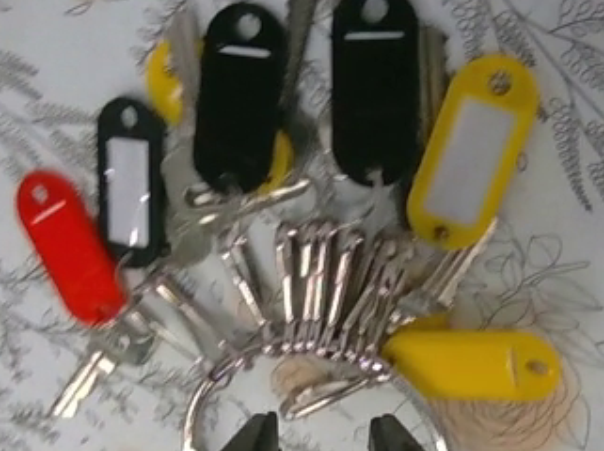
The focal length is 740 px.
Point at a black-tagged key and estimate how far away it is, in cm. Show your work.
Location: (243, 38)
Endpoints: (232, 193), (249, 4)
Span in the image = √((249 − 232)² + (193 − 4)²) = 190 px
True span ≈ 4.8 cm
Distance = focal length × true span ÷ span in the image = 740 × 4.8 ÷ 190 = 18.7 cm
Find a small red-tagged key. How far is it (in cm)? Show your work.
Location: (61, 226)
Endpoints: (32, 174), (108, 318)
Span in the image = √((108 − 32)² + (318 − 174)²) = 163 px
True span ≈ 4.8 cm
Distance = focal length × true span ÷ span in the image = 740 × 4.8 ÷ 163 = 21.8 cm
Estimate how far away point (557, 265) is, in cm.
19.2
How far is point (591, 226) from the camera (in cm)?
18.7
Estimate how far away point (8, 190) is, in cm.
22.2
